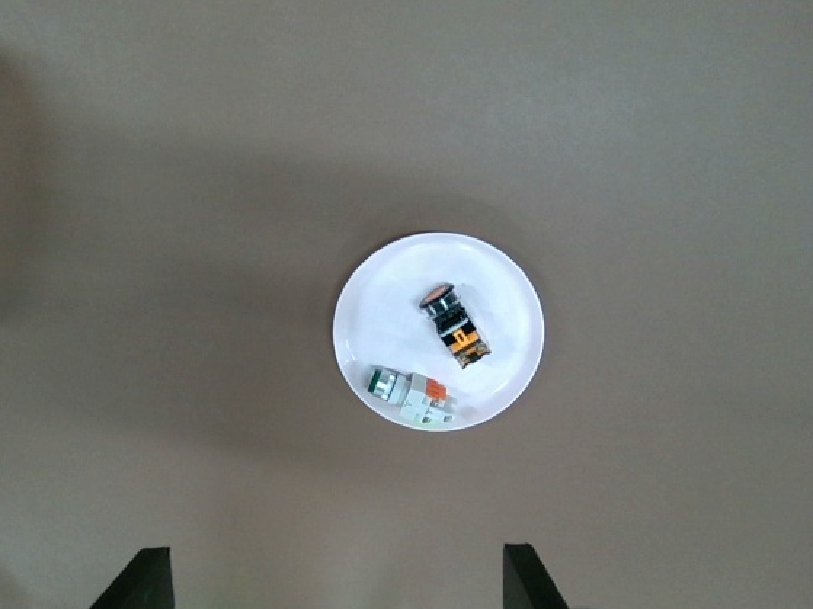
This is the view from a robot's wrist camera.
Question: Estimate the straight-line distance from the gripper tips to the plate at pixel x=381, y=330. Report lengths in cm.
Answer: about 35.7cm

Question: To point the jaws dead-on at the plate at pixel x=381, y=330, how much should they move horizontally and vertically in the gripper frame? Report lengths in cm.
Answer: right 2.1cm, then up 3.8cm

